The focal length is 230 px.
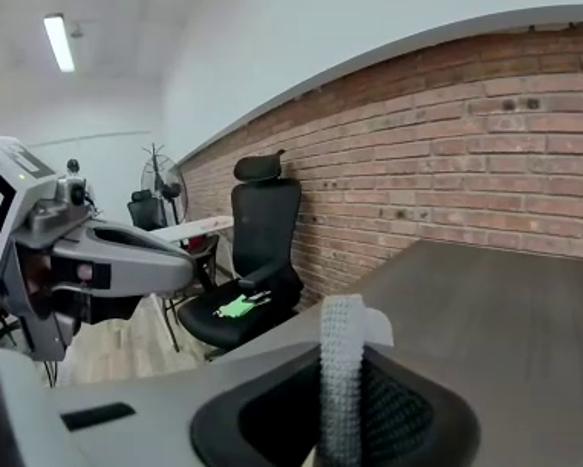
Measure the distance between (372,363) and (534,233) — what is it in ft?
2.47

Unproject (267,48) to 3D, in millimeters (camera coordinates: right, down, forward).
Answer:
(-175, -993, 1067)

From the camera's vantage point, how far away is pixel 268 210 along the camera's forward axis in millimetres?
1258

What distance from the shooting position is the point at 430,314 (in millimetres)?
351

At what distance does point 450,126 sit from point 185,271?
802mm

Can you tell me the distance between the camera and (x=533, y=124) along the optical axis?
14.91 inches

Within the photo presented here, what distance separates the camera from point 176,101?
288.6cm

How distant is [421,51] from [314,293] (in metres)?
1.34

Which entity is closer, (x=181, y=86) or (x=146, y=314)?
(x=146, y=314)

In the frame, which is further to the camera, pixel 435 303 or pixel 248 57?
pixel 248 57

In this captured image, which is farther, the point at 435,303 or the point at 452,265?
the point at 452,265

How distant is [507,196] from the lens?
48.8cm

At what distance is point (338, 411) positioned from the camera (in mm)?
86

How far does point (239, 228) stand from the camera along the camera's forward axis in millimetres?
1431

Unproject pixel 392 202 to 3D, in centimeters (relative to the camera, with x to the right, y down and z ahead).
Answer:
(39.1, -12.1, 83.4)

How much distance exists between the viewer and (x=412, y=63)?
24.50 inches

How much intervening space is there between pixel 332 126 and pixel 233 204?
798mm
